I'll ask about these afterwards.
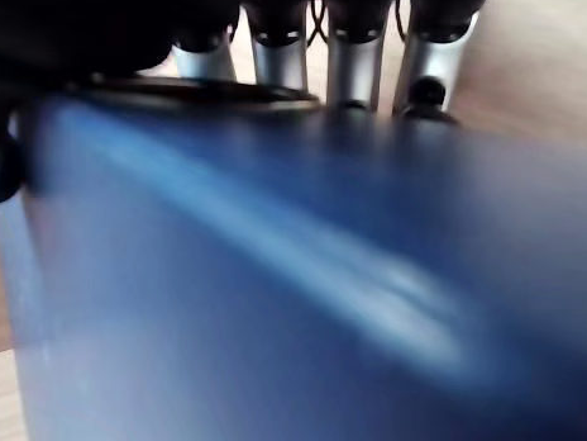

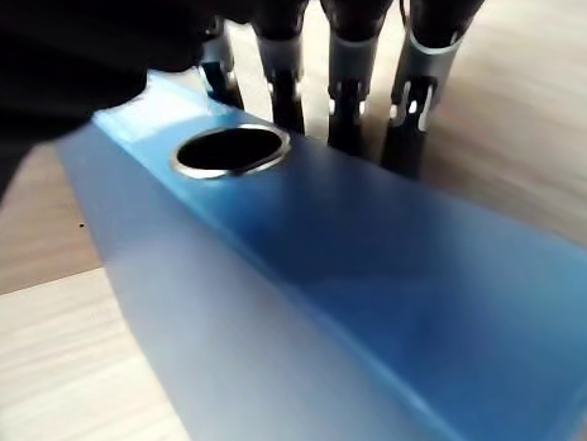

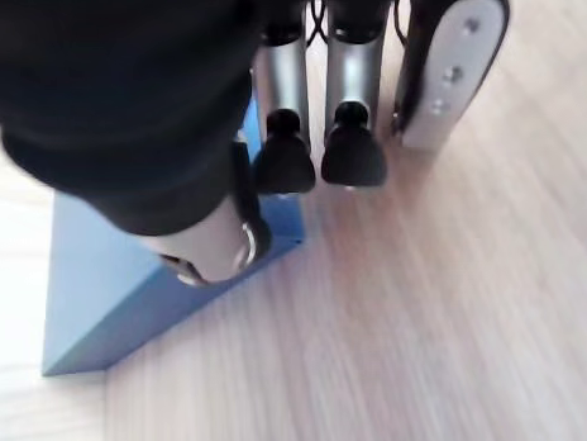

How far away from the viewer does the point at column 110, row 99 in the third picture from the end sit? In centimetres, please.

The depth of the point at column 110, row 99 in the third picture from the end is 6.8 cm.

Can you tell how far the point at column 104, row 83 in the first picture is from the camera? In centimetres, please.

The picture puts the point at column 104, row 83 in the first picture at a depth of 7.9 cm.

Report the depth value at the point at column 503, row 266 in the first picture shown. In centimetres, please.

The estimated depth of the point at column 503, row 266 in the first picture shown from the camera is 4.0 cm.

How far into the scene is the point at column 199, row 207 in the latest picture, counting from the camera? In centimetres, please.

In camera coordinates, the point at column 199, row 207 in the latest picture has a depth of 8.5 cm.

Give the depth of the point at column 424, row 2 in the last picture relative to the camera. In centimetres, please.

The point at column 424, row 2 in the last picture has a depth from the camera of 9.1 cm.

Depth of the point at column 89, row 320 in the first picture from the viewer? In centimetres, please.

Looking through the camera, the point at column 89, row 320 in the first picture is about 7.1 cm away.

